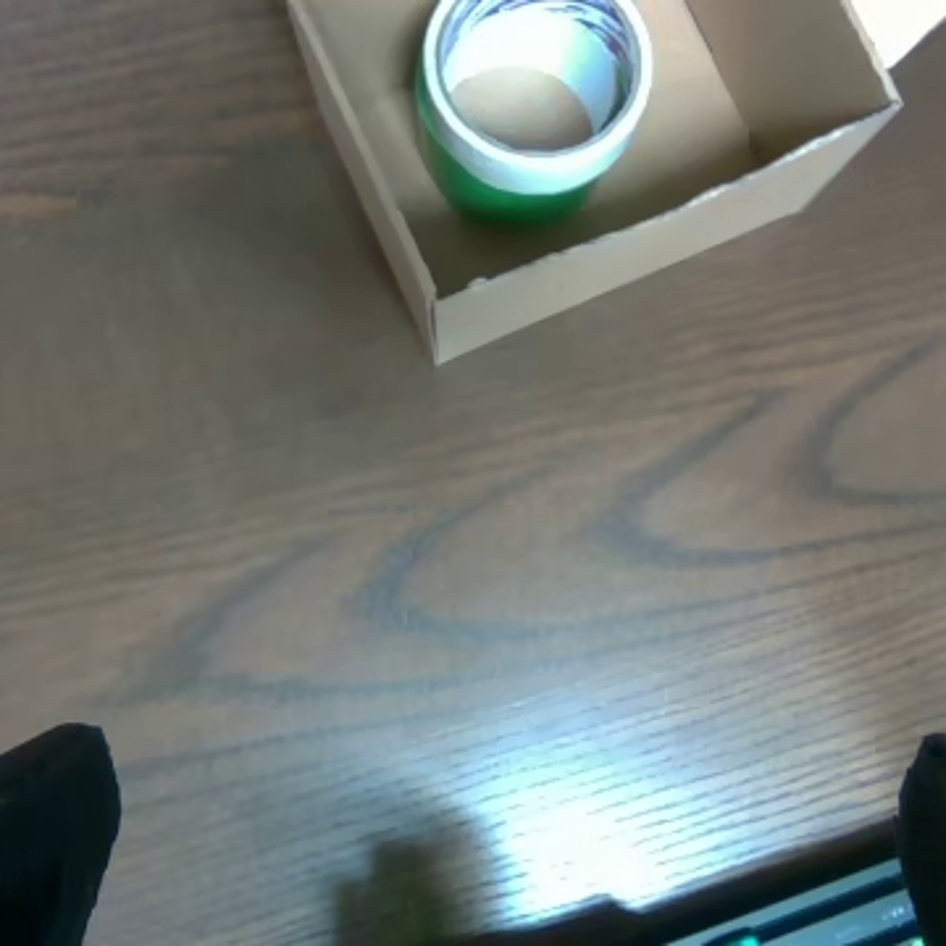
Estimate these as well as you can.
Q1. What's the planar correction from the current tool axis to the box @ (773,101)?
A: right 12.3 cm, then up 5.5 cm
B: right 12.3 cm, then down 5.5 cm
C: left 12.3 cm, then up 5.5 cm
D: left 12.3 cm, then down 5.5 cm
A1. A

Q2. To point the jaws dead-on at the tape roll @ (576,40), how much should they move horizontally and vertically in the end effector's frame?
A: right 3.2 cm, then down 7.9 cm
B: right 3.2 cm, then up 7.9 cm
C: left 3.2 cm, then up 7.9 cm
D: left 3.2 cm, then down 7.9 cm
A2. B

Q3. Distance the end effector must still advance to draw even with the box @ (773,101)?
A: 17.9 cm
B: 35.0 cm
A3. B

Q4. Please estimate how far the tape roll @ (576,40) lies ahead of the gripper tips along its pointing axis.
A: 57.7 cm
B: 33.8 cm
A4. B

